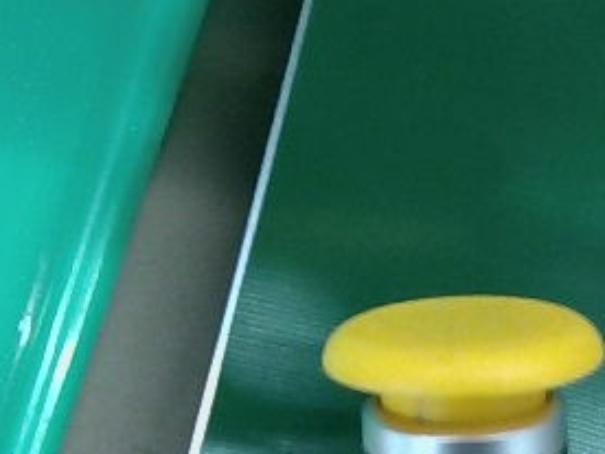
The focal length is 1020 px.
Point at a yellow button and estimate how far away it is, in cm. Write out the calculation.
Pixel: (452, 358)
Edges: (323, 361), (601, 361)
Span in the image = 601 - 323 = 278 px
True span ~ 3.9 cm
Distance = focal length * true span / span in the image = 1020 * 3.9 / 278 = 14.3 cm
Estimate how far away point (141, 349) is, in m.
0.25
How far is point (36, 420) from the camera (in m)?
0.23
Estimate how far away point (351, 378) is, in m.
0.14
